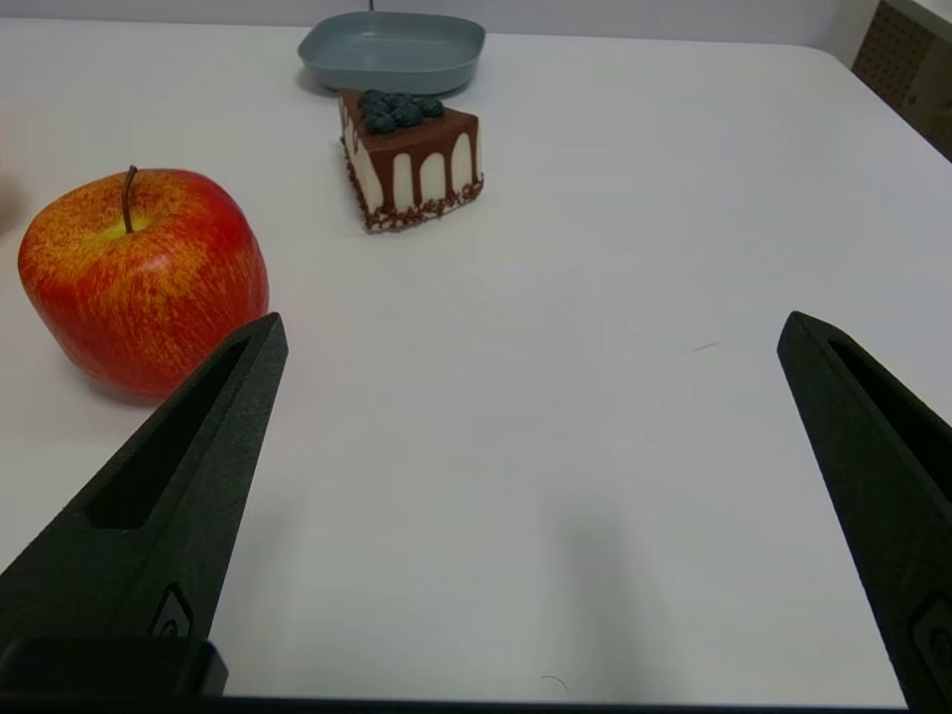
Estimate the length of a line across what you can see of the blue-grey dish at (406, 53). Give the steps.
True span ~ 13.4 cm
Edges: (300, 46), (477, 57)
Span in pixels = sqrt((477 - 300)**2 + (57 - 46)**2) = 177 px
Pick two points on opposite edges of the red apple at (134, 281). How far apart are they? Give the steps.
True span ~ 7.3 cm
Edges: (55, 337), (238, 208)
Span in pixels = sqrt((238 - 55)**2 + (337 - 208)**2) = 224 px
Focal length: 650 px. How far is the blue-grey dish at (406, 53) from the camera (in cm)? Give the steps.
Distance from the camera = focal length * true span / span in pixels = 650 * 13.4 / 177 = 49.2 cm
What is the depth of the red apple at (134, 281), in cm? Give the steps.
Distance from the camera = focal length * true span / span in pixels = 650 * 7.3 / 224 = 21.2 cm
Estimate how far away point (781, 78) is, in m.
0.506
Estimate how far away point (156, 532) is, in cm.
7.1
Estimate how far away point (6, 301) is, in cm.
28.5
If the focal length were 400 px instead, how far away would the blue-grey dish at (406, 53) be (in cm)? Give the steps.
Distance from the camera = focal length * true span / span in pixels = 400 * 13.4 / 177 = 30.3 cm
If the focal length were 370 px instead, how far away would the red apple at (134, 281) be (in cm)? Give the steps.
Distance from the camera = focal length * true span / span in pixels = 370 * 7.3 / 224 = 12.1 cm
